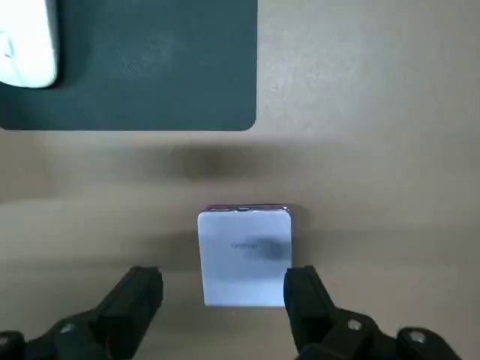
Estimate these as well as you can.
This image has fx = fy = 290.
To pick up the phone at [244, 256], how wide is it across, in cm?
Answer: My estimate is 7.4 centimetres.
camera to the phone at [244, 256] distance pls
Use cm.
Answer: Maybe 23.2 centimetres.
